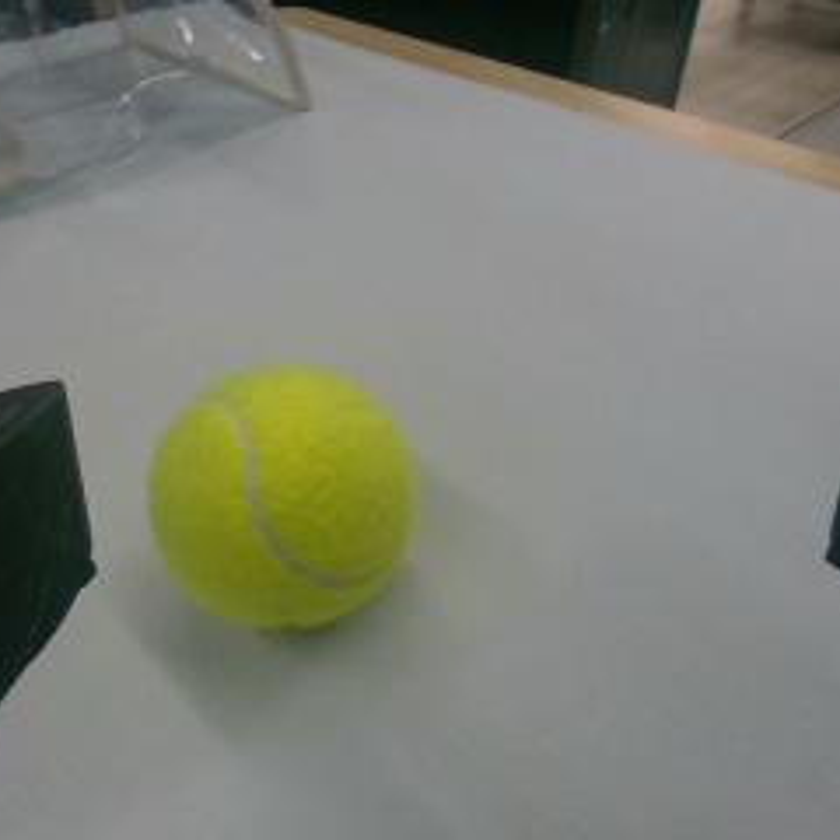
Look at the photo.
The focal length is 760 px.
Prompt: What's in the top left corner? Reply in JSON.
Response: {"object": "clear plastic object"}

Prompt: How far away from the viewer does the tennis ball @ (285,495) sit? Answer in a sentence.
Response: It's 6.5 inches away.

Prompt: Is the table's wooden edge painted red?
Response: No, the edge is a light, natural wood colour.

Prompt: What's the actual width across the tennis ball @ (285,495)? Tell me briefly.
Response: Best guess: 2.5 inches.

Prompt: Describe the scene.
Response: A yellow-green tennis ball rests on a pale grey tabletop with a light wooden edge, between two dark gripper fingers at the sides of the view. A clear plastic object sits at the back left. Beyond the table there is something dark and a patch of brownish floor.

